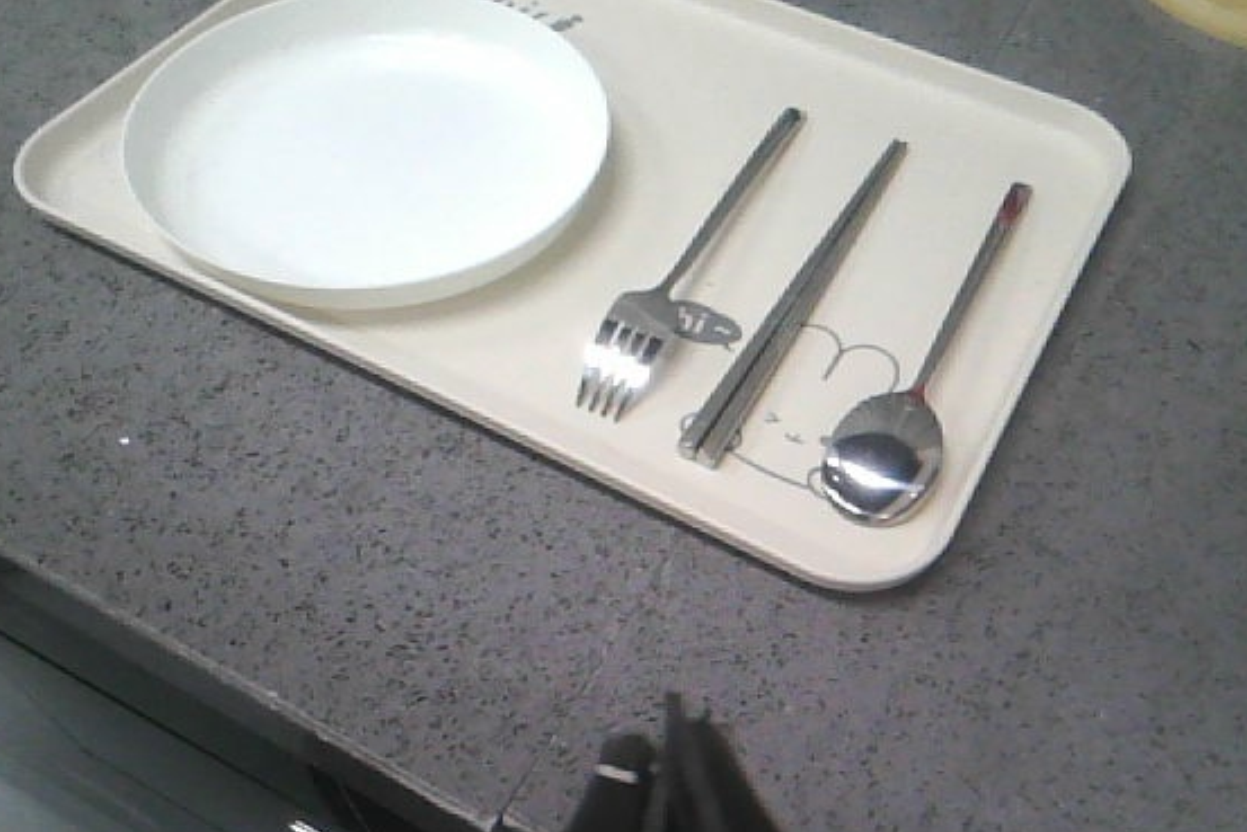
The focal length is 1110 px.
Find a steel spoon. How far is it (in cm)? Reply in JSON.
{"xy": [878, 470], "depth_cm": 36.2}
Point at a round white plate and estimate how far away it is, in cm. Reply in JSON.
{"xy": [343, 152], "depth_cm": 44.8}
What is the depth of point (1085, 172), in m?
0.458
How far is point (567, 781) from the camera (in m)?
0.307
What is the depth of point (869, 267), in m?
0.426
